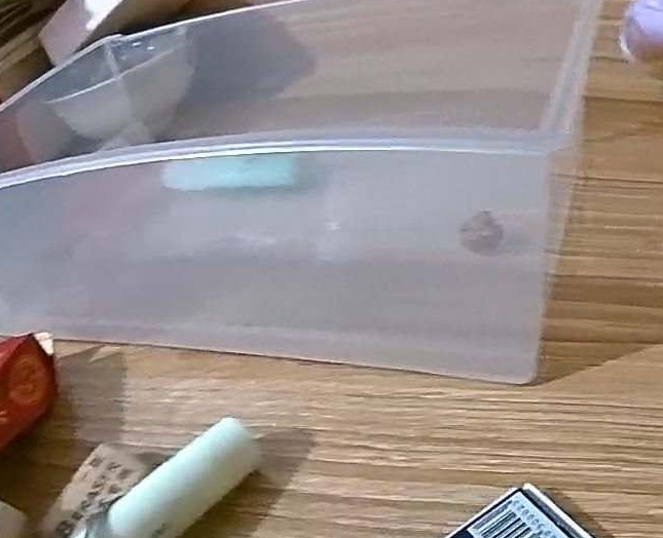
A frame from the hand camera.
nearest to cam (point <132, 252>|point <661, 456>): Point <661, 456>.
point <60, 108> camera depth: 30.3cm.
camera depth of point <507, 500>: 12.5cm.
camera proximity point <69, 344> vs point <218, 243>: Point <218, 243>.
point <264, 159> depth value: 14.1cm.
point-to-point distance point <218, 243>–point <69, 344>: 10.4cm.
3D dist point <661, 456> to point <507, 500>: 4.2cm.
point <60, 108> distance from point <264, 159>: 21.6cm.
